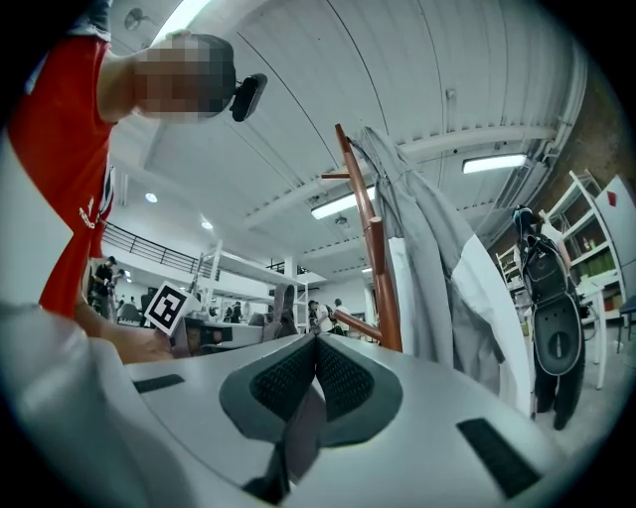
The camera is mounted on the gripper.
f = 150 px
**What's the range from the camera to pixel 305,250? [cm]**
392

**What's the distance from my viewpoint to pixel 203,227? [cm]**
289

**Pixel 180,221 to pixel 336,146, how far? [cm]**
351

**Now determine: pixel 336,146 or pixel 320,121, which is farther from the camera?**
pixel 336,146

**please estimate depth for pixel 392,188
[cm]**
29

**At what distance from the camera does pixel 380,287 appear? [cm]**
23

